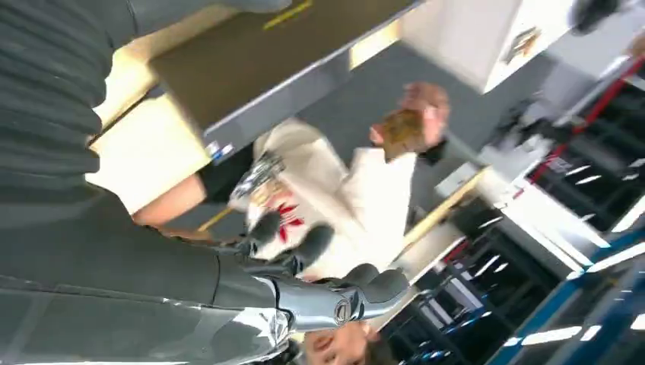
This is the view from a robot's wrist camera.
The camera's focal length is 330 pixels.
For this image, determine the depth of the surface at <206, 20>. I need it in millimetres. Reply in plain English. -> The surface at <206, 20> is at a depth of 457 millimetres.
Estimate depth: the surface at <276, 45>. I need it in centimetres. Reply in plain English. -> The surface at <276, 45> sits 35.9 centimetres from the camera.
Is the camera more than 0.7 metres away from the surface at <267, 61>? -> No
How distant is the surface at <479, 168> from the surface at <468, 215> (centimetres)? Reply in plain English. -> The surface at <479, 168> lies at a distance from the surface at <468, 215> of about 40.6 centimetres.
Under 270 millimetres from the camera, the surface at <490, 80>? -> No
